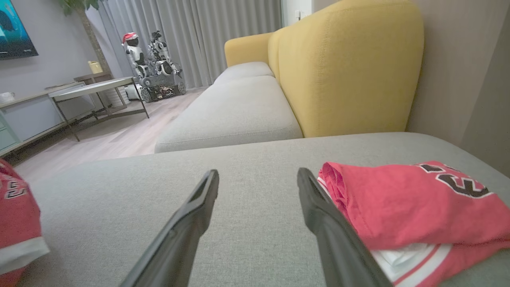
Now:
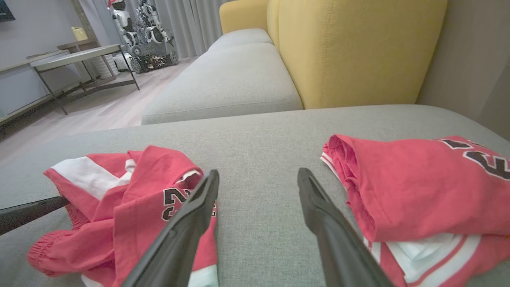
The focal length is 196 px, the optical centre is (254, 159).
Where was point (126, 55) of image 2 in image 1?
[138, 85]
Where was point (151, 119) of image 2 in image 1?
[164, 147]
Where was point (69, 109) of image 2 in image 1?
[81, 136]
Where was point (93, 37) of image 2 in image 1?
[108, 70]
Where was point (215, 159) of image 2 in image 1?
[226, 183]
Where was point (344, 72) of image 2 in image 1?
[337, 105]
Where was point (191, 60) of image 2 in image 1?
[198, 90]
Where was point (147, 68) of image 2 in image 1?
[156, 98]
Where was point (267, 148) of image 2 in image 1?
[270, 174]
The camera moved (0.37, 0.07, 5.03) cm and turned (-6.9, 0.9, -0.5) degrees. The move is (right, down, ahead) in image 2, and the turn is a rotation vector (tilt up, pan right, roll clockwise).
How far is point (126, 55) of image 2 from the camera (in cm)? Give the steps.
In image 1: (138, 85)
Lens distortion: small
With the camera's turn undone = (138, 85) rotated by (6.9, -0.9, 0.5) degrees = (128, 55)
Parallax in x = 128 − 126 = 2 px, too small to triangulate
Depth ≈ 298.8 cm
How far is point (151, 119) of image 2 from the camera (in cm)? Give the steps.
In image 1: (164, 147)
Lens distortion: small
With the camera's turn undone = (164, 147) rotated by (6.9, -0.9, 0.5) degrees = (159, 122)
Parallax in x = 159 − 151 = 8 px, too small to triangulate
Depth ≈ 65.4 cm
